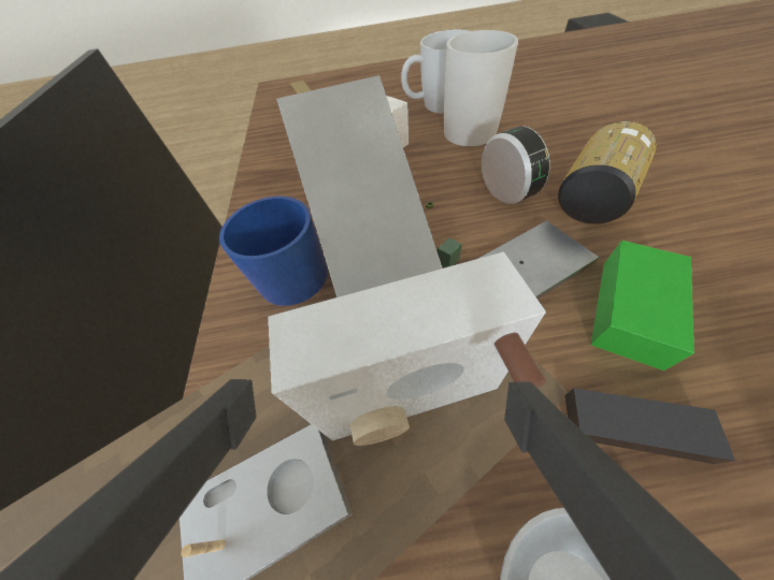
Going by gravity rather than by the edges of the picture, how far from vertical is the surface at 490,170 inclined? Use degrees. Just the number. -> 0
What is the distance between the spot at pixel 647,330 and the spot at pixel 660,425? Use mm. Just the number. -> 72
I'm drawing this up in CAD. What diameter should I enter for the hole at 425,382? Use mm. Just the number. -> 54
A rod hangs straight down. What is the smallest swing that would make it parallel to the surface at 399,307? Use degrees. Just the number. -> 90
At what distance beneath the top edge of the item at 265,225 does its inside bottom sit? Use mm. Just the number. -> 75
